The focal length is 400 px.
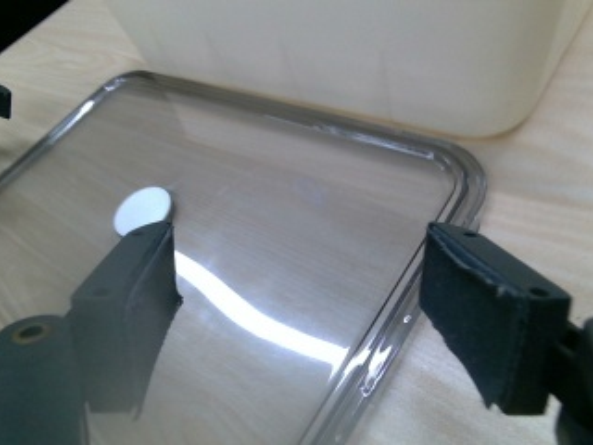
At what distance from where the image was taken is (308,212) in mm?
197

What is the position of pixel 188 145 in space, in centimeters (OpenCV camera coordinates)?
(-7.0, -4.9, 25.4)

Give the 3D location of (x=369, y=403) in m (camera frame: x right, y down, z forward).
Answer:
(0.025, 0.062, 0.140)

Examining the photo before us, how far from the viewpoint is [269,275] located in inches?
7.13

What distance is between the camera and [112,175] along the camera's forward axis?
0.845ft

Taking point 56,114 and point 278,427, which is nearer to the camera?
point 278,427

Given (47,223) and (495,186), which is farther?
(47,223)

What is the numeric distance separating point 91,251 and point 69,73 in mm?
251

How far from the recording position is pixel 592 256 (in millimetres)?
153

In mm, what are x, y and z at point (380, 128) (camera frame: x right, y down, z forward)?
(44, -50, 218)

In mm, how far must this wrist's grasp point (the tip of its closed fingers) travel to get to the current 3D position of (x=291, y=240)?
77

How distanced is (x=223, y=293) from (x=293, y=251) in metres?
0.037

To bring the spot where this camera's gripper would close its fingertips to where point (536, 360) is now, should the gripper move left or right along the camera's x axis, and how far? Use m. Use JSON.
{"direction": "right", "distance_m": 0.041}

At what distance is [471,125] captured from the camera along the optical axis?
0.609 ft

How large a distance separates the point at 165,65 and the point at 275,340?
22.7 centimetres

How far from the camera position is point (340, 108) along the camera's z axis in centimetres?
22.6

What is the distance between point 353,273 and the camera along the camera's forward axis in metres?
0.172

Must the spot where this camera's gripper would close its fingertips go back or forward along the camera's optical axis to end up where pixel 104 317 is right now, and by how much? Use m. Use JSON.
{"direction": "back", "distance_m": 0.049}

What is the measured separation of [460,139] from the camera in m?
0.199

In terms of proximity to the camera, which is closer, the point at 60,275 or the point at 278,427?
the point at 278,427

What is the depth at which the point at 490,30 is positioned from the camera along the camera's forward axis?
147 mm

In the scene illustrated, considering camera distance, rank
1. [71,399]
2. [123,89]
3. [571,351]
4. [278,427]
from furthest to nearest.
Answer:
[123,89] > [278,427] > [571,351] > [71,399]

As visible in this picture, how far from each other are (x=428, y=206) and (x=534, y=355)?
0.382 ft

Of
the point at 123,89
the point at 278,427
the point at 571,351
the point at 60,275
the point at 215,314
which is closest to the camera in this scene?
the point at 571,351

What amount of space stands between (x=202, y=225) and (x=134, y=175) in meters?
0.076

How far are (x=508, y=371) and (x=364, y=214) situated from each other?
12.0cm

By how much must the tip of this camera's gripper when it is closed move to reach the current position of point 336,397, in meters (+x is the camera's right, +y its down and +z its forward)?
(0.015, 0.056, 0.031)
